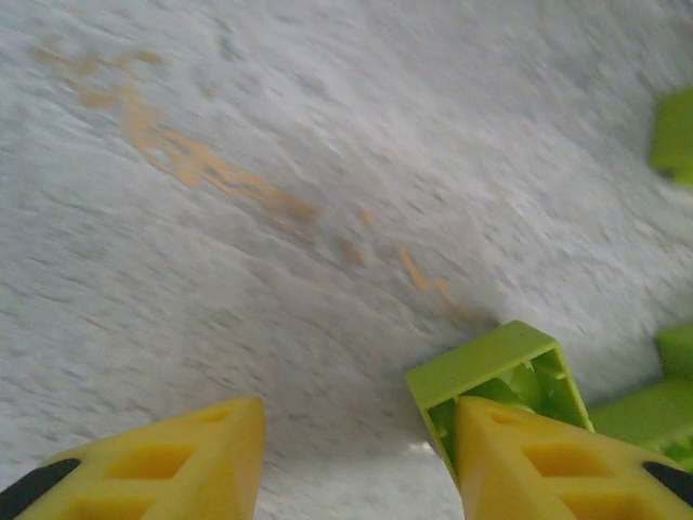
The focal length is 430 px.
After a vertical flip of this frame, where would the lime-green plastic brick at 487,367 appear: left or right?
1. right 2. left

1

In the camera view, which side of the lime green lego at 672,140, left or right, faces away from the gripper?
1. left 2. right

2

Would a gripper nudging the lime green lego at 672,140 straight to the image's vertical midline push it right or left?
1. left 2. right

1

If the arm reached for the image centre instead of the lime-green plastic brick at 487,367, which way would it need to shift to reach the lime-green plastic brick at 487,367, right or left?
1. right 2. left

1

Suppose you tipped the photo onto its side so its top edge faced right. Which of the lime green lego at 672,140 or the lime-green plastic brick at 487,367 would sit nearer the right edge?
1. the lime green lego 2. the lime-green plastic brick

1

